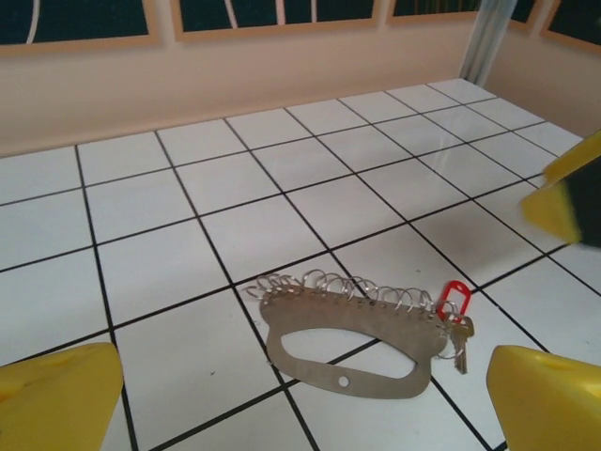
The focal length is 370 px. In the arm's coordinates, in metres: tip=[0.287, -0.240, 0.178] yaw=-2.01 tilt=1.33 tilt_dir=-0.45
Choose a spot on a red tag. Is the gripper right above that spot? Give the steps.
Red tag: at (455, 286)
Going straight down, the gripper lands: below the image
Error right in the image ≈ 0.152 m
Error up in the image ≈ 0.174 m
Image right, in the arm's axes = (cos(yaw), sin(yaw)) = (cos(-2.01), sin(-2.01)) = (-0.425, -0.905)
Image up, in the arm's axes = (-sin(yaw), cos(yaw)) = (0.905, -0.425)
Move = error right * image right + error up * image up = 0.152 * (-0.425, -0.905) + 0.174 * (0.905, -0.425) = (0.093, -0.212) m
Target = tip + move = (0.287, -0.240) + (0.093, -0.212) = (0.380, -0.452) m
Distance to move = sqrt(0.093^2 + (-0.212)^2) = 0.232 m
Lined up (within 0.02 m)? 0.232 >= 0.02, so no
